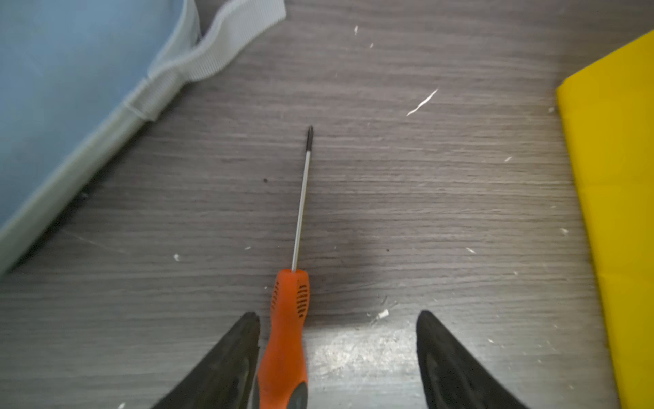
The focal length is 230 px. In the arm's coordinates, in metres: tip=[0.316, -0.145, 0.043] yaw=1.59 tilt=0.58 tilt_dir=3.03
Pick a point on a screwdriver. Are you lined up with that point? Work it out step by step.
Screwdriver: pixel (280, 388)
Spot straight below the gripper: (326, 302)
Error right in the picture: about -0.020 m
Error up in the picture: about -0.021 m
Picture right, in the arm's axes = (cos(yaw), sin(yaw)) = (cos(1.59), sin(1.59)) = (-0.019, 1.000)
Picture up, in the arm's axes = (-sin(yaw), cos(yaw)) = (-1.000, -0.019)
Move = error right * picture right + error up * picture up = -0.020 * (-0.019, 1.000) + (-0.021) * (-1.000, -0.019) = (0.021, -0.020) m
New position = tip + move = (0.316, -0.145) + (0.021, -0.020) = (0.337, -0.165) m
Length of the move = sqrt(0.021^2 + (-0.020)^2) = 0.029 m
Lined up (within 0.02 m)? 0.029 >= 0.02, so no
